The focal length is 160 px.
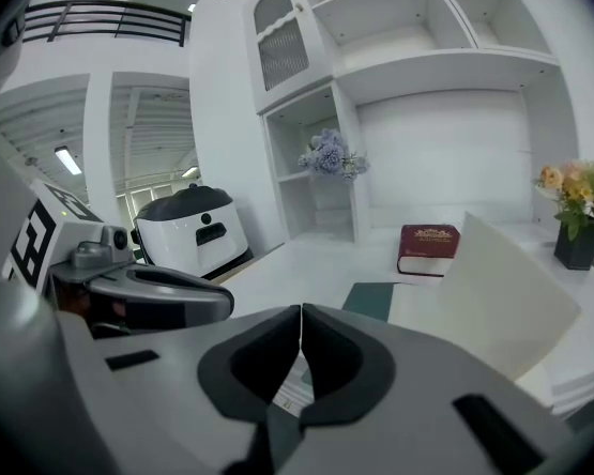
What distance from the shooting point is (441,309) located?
0.20 metres

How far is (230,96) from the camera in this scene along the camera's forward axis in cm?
83.4

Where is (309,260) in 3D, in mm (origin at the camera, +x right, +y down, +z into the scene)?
(38, 70, 483)

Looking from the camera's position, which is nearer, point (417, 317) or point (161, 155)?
point (417, 317)

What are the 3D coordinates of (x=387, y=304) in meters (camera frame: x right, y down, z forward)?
(0.160, 0.121, 0.255)

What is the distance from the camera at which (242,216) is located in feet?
3.83

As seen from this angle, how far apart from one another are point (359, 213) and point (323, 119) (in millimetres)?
461

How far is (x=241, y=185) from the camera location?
106.0cm

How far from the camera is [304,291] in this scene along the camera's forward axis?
353 mm

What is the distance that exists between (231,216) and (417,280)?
878 millimetres

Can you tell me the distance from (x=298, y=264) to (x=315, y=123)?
610 millimetres

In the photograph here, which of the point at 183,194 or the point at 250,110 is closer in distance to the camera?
the point at 183,194

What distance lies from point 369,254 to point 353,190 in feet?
0.61

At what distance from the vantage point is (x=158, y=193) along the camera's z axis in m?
3.71

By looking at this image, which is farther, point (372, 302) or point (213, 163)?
point (213, 163)

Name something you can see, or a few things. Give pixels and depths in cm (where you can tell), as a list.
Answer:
- cream page (502, 295)
- cover (369, 297): 28.3 cm

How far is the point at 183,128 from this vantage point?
2.40 m

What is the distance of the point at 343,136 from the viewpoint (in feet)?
1.25
